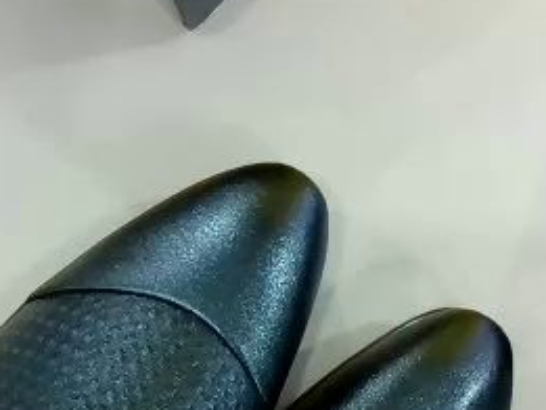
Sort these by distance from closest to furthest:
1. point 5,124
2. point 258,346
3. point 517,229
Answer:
point 258,346 < point 5,124 < point 517,229

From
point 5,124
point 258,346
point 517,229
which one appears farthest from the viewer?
point 517,229

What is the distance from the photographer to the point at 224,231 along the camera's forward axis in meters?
0.23

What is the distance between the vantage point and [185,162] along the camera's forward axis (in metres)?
0.28

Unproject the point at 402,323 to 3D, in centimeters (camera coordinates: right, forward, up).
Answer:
(4.8, 27.5, -4.3)

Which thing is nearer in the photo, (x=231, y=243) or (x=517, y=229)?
(x=231, y=243)

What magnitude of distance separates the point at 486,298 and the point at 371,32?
0.12 m

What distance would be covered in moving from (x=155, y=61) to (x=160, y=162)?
1.63 inches

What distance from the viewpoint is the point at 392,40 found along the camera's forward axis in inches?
12.19

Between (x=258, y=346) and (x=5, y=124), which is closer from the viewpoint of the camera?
(x=258, y=346)

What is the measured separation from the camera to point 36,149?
10.59 inches

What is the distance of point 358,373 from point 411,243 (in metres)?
0.07

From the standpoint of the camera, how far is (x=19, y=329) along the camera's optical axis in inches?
8.59

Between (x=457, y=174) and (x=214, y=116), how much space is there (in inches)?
3.85

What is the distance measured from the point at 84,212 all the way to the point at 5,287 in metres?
0.04

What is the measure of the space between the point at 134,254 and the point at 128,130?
0.219 ft

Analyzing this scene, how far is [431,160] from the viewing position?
297mm

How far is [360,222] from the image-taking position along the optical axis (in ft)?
0.93

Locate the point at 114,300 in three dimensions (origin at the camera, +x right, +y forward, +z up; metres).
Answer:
(-0.046, 0.218, -0.027)

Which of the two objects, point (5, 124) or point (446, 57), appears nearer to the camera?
point (5, 124)

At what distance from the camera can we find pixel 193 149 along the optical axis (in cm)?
28.0

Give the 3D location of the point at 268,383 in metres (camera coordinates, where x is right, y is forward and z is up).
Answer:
(-0.001, 0.220, -0.053)

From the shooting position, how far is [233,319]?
0.22m
